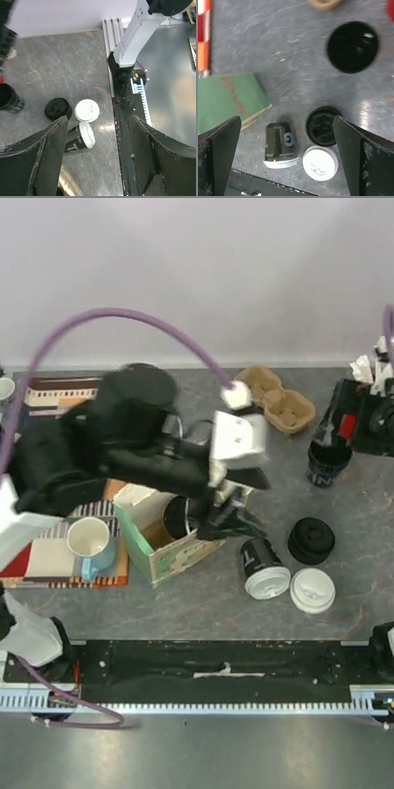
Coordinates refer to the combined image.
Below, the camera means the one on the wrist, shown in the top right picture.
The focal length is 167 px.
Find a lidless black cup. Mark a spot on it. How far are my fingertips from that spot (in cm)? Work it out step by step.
Where the fingertips would meet: at (286, 118), depth ≈ 14.9 cm
Lidless black cup: at (352, 46), depth ≈ 36.1 cm
Ahead = object depth − fingertip depth = 36.1 − 14.9 = 21.2 cm
Right of the fingertips ≈ 14.1 cm
Down from the fingertips ≈ -12.9 cm
Distance = √(ahead² + right² + down²) = √(21.2² + 14.1² + (-12.9)²) = 28.5 cm
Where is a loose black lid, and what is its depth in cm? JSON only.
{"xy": [323, 125], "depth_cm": 36.9}
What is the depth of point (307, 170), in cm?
42.2
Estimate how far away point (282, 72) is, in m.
0.453
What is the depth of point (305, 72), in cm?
43.1
